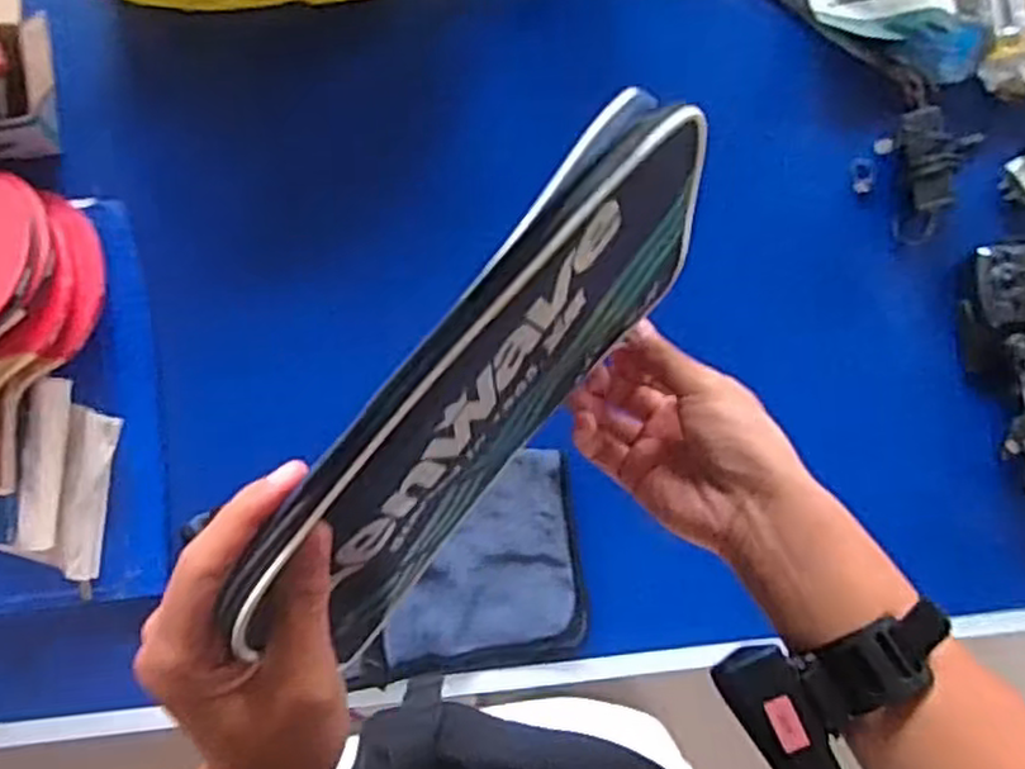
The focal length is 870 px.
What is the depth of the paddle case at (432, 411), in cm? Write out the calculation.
Endpoints: (700, 109), (247, 661)
True size ≈ 31.1 cm
Apparent size = sqrt((700 - 247)^2 + (661 - 109)^2) = 714 px
Distance = focal length * true size / apparent size = 870 * 31.1 / 714 = 37.9 cm
